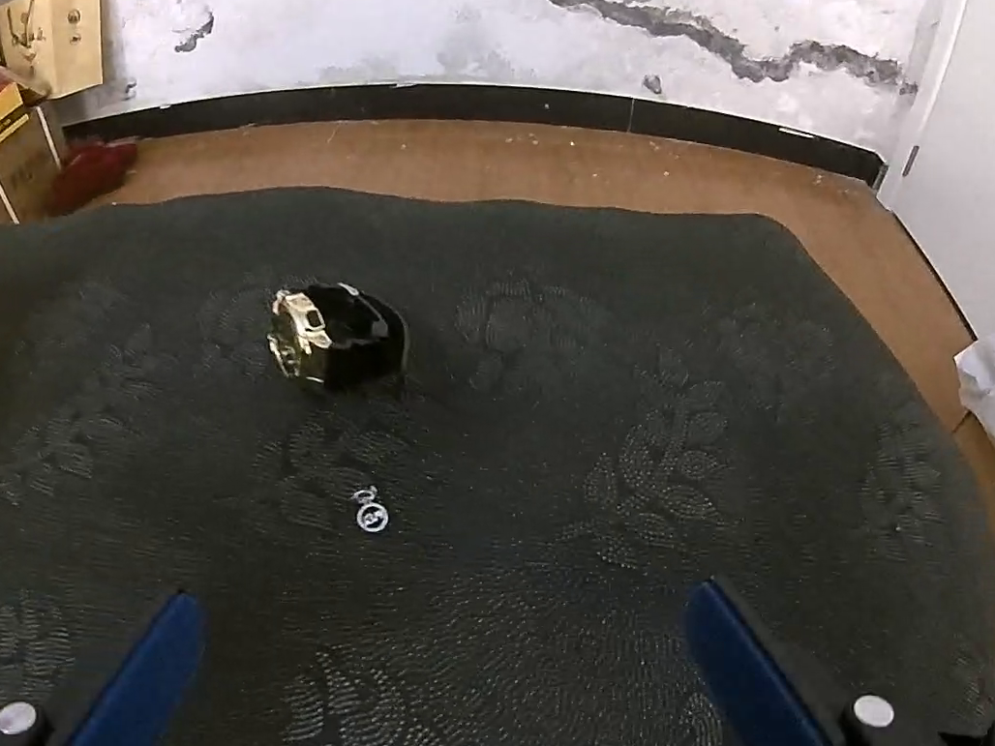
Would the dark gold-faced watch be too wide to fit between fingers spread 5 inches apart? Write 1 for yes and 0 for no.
0
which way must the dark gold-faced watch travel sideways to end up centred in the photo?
right
